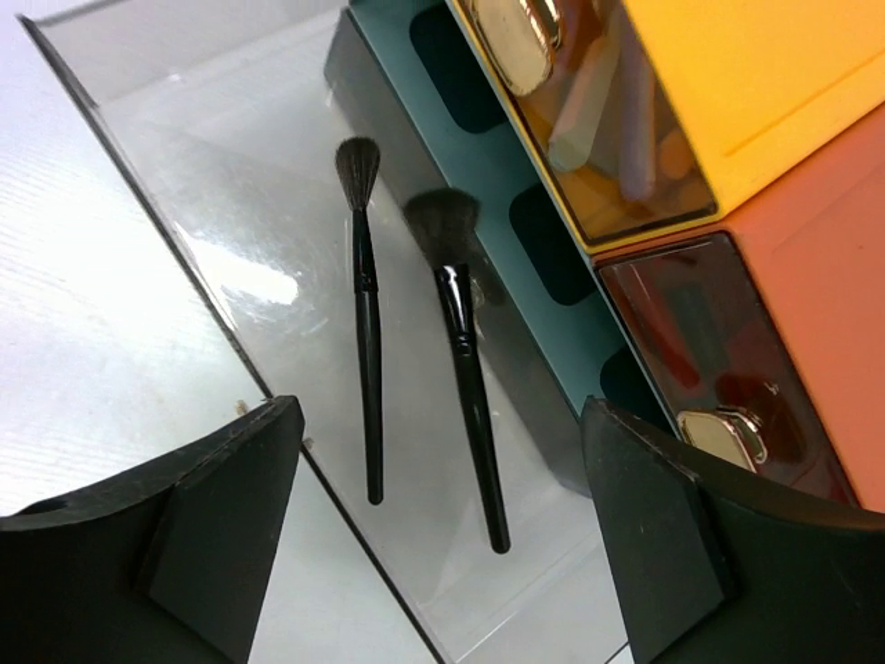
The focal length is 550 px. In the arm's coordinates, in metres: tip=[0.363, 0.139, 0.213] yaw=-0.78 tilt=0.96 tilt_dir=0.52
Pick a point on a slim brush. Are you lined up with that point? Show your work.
Slim brush: pixel (365, 332)
Going straight down, the gripper lands at: (327, 381)
Gap right in the picture ≈ 0.024 m
Gap up in the picture ≈ 0.031 m
Picture right, in the arm's axes = (cos(yaw), sin(yaw)) = (cos(-0.78), sin(-0.78)) = (0.711, -0.703)
Picture up, in the arm's axes = (-sin(yaw), cos(yaw)) = (0.703, 0.711)
Move = gap right * picture right + gap up * picture up = 0.024 * (0.711, -0.703) + 0.031 * (0.703, 0.711) = (0.039, 0.005) m
Target = tip + move = (0.363, 0.139) + (0.039, 0.005) = (0.402, 0.144) m
Distance to move = sqrt(0.039^2 + 0.005^2) = 0.039 m
Lined up (within 0.02 m)? 0.039 >= 0.02, so no
